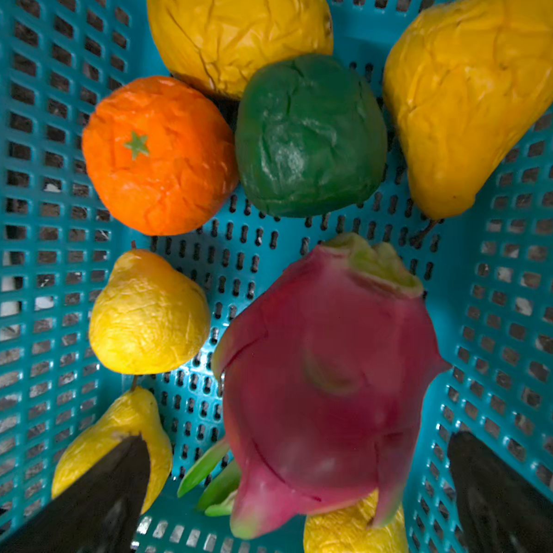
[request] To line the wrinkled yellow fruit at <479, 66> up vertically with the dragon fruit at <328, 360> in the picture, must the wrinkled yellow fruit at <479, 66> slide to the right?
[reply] No
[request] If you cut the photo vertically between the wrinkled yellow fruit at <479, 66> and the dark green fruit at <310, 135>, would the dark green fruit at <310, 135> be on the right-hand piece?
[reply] No
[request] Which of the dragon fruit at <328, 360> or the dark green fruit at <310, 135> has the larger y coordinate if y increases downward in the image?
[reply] The dragon fruit
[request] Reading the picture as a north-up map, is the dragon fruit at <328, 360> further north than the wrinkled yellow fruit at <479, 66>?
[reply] No
